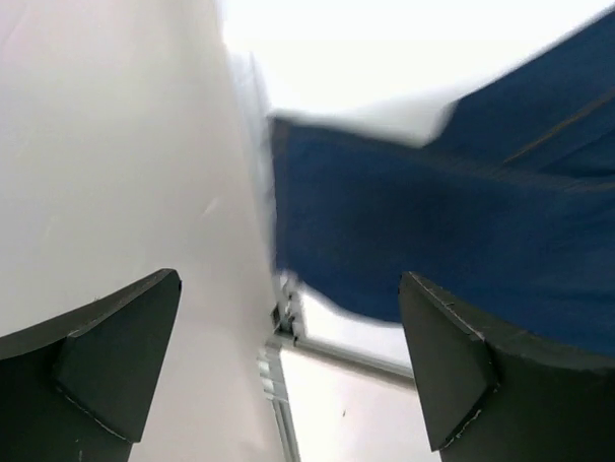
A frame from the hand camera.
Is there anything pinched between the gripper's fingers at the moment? No, the fingers are apart with nothing pinched between them.
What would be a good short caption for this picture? Open gripper near dark blue fabric
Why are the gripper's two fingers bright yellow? They're black, not yellow.
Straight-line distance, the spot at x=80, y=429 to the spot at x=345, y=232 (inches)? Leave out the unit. 10.1
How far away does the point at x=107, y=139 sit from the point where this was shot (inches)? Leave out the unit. 10.3
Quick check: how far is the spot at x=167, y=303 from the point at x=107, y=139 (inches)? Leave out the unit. 6.8
